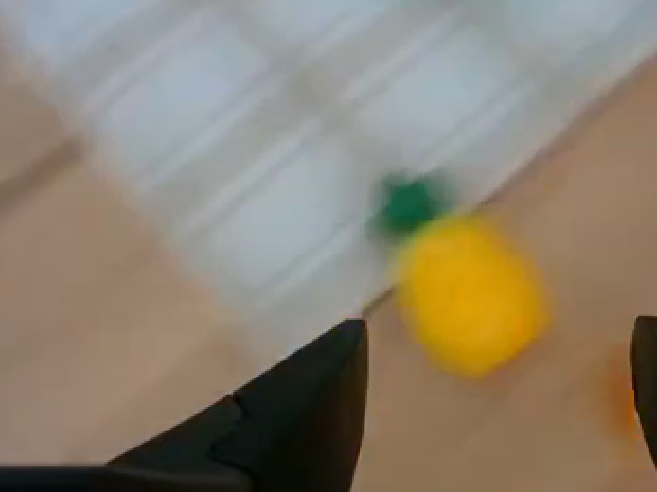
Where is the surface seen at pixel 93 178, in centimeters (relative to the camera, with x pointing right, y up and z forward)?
(-7.9, 2.3, 22.5)

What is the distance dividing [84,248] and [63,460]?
0.067m

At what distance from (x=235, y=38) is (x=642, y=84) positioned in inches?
6.51

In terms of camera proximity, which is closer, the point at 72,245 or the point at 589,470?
the point at 589,470

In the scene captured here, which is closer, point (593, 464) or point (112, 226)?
point (593, 464)

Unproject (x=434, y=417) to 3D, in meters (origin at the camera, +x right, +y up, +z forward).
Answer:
(0.036, -0.057, 0.202)

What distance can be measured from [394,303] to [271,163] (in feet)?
0.217

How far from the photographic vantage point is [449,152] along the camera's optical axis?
225mm

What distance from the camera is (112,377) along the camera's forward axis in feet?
0.687

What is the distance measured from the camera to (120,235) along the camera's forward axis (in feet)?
0.719

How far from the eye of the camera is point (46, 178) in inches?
9.00

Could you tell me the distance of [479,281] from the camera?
0.634ft

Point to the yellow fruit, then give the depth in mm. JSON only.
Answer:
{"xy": [468, 292], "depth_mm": 194}

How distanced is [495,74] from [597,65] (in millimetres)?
43

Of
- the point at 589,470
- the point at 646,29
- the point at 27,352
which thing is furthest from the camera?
the point at 646,29

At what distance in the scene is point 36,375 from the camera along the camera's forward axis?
0.694 feet

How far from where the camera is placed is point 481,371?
199 millimetres

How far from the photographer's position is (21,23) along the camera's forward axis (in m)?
0.242
